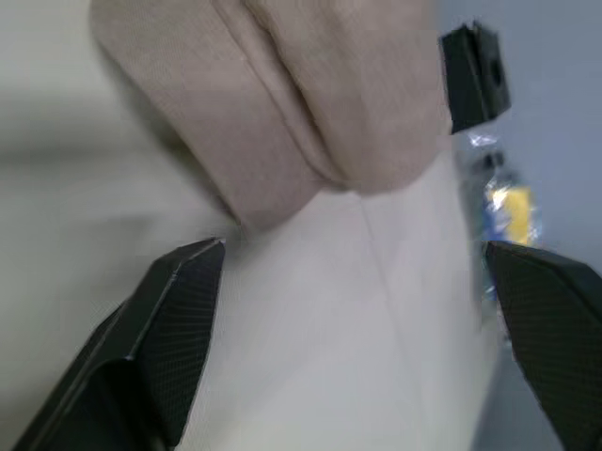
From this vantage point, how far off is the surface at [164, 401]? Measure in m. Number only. 0.064
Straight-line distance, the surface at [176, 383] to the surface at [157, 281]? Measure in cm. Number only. 1.9
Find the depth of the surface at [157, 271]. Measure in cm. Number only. 7.2
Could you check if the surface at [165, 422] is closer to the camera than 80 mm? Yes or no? Yes.
